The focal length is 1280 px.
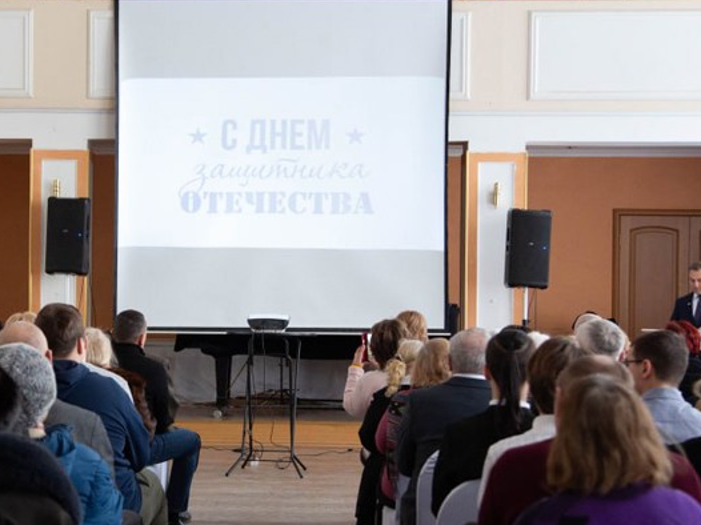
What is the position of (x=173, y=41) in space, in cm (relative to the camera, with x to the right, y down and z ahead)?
(-141, -176, 1023)

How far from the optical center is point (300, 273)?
33.3 ft

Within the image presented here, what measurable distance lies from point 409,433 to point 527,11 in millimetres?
6557

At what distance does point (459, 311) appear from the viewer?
10.7 meters

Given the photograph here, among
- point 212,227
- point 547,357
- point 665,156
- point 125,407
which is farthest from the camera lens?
point 665,156

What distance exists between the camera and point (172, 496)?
6461mm

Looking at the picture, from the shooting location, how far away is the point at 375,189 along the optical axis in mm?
10143

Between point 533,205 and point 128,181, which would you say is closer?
point 128,181

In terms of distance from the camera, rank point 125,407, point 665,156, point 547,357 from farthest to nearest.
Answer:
point 665,156 > point 125,407 > point 547,357

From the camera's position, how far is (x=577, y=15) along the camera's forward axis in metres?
10.4

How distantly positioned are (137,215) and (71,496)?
764cm

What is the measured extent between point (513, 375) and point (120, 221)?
6.60 m

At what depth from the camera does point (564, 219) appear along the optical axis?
42.3 ft

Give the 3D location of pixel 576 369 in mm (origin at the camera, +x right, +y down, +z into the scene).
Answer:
(506, 242, 2906)

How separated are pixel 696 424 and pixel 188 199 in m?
6.76

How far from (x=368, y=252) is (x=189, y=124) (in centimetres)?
175

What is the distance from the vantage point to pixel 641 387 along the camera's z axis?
3.99 metres

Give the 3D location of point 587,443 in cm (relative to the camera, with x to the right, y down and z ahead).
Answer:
(43, 33, 235)

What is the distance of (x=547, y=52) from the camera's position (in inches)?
409

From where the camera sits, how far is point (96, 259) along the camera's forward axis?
12.7 metres

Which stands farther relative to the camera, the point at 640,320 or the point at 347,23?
the point at 640,320

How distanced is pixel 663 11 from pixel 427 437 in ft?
22.3

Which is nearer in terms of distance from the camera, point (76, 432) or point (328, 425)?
point (76, 432)
